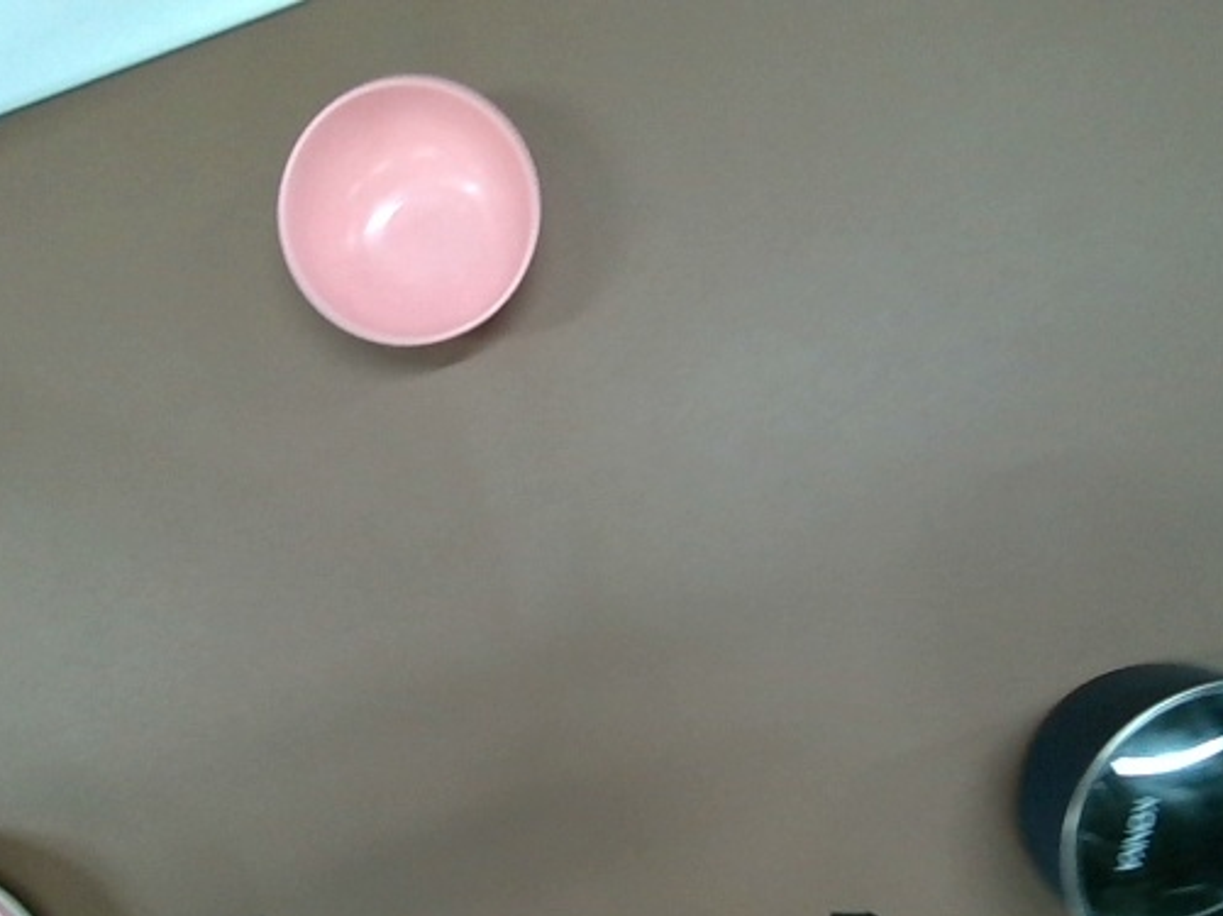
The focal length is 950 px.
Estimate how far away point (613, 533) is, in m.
0.545
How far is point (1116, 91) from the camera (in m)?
0.506
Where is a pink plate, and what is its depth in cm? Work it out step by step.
Position in the image: (408, 206)
Edge pixels: (408, 76), (408, 345)
Apparent size = 345 - 76 = 269 px
Physical size ~ 13.9 cm
Depth = focal length * physical size / apparent size = 950 * 13.9 / 269 = 49.1 cm
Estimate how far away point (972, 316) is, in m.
0.522
